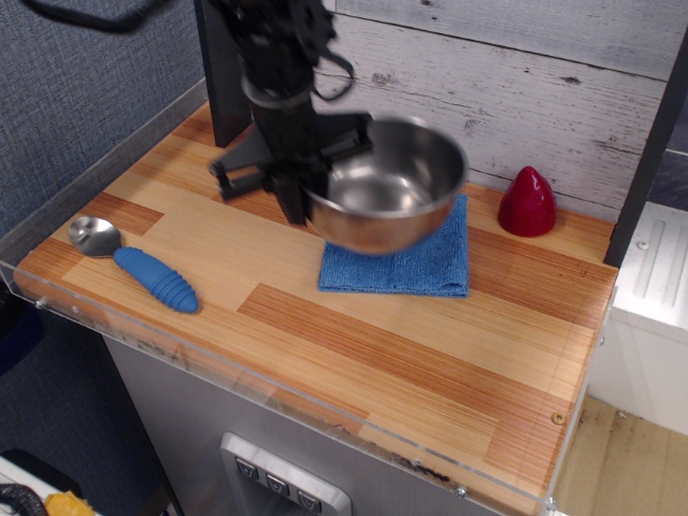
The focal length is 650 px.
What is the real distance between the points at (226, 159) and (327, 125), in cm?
6.6
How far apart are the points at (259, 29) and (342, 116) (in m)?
0.090
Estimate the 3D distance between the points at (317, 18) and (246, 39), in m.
0.038
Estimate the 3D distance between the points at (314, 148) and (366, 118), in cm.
3.9
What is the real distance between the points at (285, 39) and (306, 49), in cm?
1.3
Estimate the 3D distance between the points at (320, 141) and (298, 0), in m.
0.100
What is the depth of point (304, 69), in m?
0.357
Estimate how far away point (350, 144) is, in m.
0.419
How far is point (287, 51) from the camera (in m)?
0.334
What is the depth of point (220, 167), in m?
0.390
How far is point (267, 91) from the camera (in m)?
0.358
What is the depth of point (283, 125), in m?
0.374
